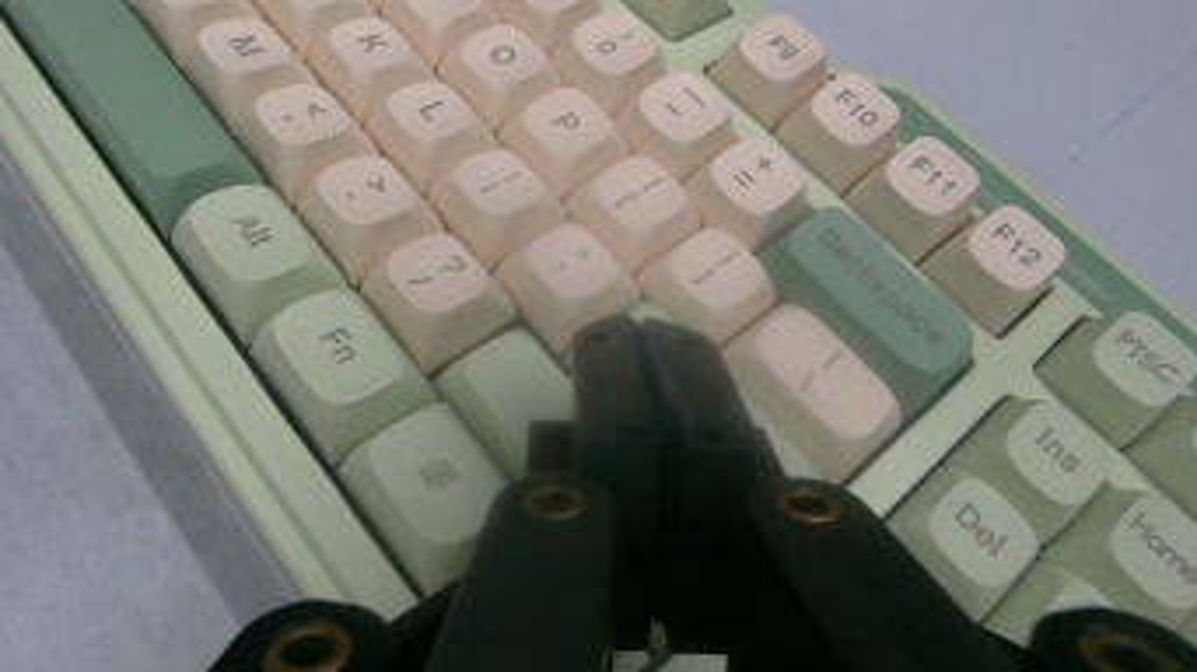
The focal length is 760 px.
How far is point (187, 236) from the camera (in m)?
0.11
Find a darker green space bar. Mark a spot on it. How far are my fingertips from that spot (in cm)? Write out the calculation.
Where the fingertips would meet: pixel (632, 408), depth ≈ 11.2 cm
Darker green space bar: pixel (169, 148), depth ≈ 11.7 cm
Forward = object depth - fingertip depth = 11.7 - 11.2 = 0.5 cm
Right of the fingertips ≈ -7.1 cm
Down from the fingertips ≈ -4.0 cm
Total distance = √(forward² + right² + down²) = √(0.5² + (-7.1)² + (-4.0)²) = 8.2 cm
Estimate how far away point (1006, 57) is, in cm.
23.6
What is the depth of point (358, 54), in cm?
13.3
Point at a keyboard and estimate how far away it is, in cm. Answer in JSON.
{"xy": [397, 155], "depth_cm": 12.8}
